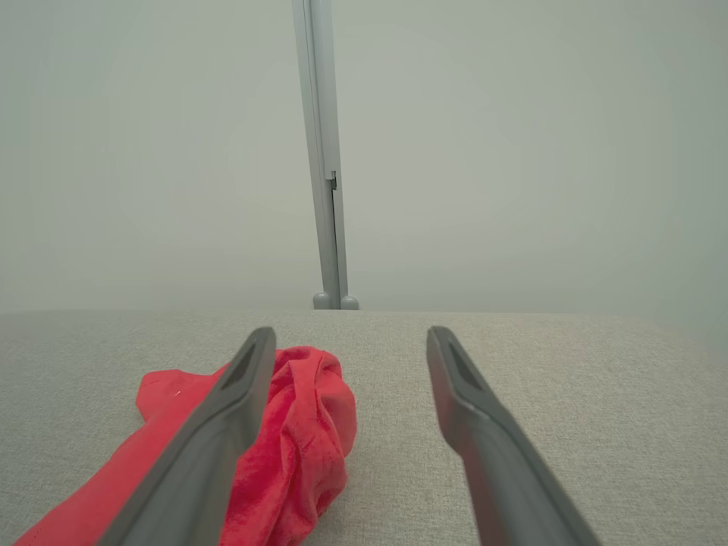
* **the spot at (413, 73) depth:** 64 cm
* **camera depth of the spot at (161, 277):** 87 cm
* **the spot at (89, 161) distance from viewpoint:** 77 cm
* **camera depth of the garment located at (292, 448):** 18 cm
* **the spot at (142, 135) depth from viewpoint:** 74 cm
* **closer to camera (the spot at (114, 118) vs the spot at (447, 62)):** The spot at (447, 62)
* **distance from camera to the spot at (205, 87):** 70 cm
